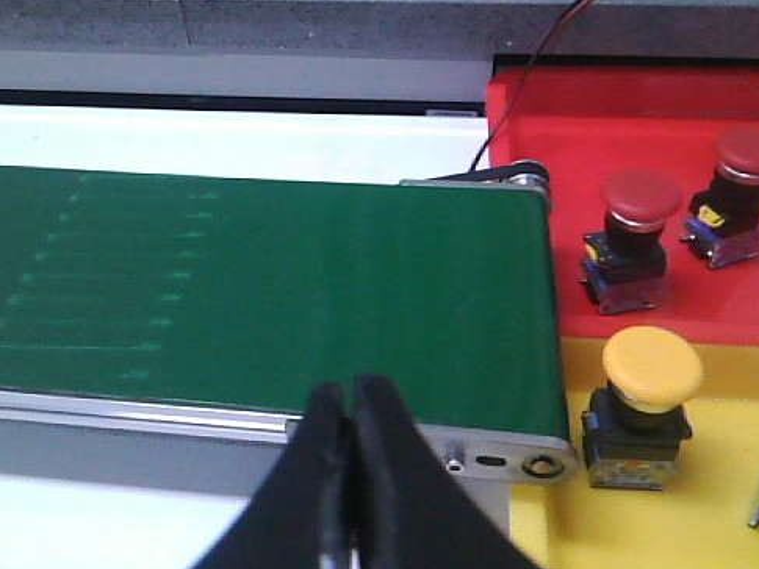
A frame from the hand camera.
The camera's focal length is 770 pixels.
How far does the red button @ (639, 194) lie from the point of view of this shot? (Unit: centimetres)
38.8 centimetres
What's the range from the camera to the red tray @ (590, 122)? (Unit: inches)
22.5 inches
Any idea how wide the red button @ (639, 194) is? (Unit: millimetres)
36 millimetres
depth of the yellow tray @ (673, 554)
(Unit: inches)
13.0 inches
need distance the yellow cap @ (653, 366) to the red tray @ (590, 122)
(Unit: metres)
0.298 metres
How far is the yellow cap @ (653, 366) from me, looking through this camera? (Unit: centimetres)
31.1 centimetres
